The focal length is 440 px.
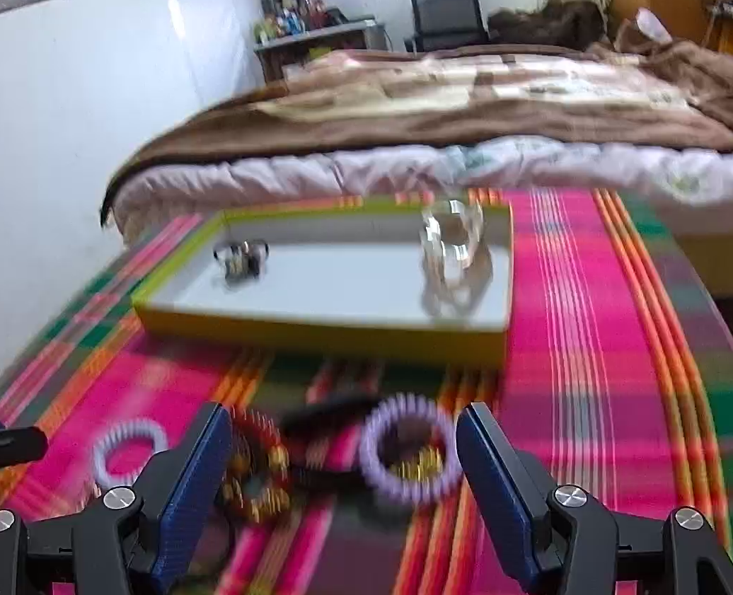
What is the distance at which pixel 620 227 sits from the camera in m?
0.337

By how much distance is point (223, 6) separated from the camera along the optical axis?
2.000 metres

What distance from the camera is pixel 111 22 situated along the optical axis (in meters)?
1.311

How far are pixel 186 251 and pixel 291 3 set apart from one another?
9.245 feet

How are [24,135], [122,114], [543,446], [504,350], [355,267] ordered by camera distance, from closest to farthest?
[543,446]
[504,350]
[355,267]
[24,135]
[122,114]

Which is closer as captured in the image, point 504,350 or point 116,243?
point 504,350

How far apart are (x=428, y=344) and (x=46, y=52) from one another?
169.2 cm

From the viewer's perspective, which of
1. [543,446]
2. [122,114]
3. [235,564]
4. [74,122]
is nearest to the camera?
[235,564]

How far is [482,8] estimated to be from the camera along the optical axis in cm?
222.6

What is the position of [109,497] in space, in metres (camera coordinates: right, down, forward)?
(-0.050, 0.039, 0.068)

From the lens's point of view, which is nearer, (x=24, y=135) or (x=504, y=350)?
(x=504, y=350)

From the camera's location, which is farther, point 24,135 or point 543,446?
point 24,135

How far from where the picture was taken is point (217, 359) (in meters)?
0.289

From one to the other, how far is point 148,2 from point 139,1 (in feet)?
0.200

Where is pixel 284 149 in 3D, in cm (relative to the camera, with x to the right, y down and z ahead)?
(-15.8, -28.8, 80.3)

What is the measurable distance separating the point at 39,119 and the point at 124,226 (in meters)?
0.764

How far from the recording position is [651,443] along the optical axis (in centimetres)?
17.7

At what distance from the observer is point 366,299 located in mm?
310

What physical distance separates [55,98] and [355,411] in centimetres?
163.5

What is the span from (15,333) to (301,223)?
1.296 m

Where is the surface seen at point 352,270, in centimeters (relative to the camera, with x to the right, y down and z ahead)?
(-1.1, -2.1, 34.5)

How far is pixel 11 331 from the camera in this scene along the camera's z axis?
42.02 inches

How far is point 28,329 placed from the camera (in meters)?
1.133
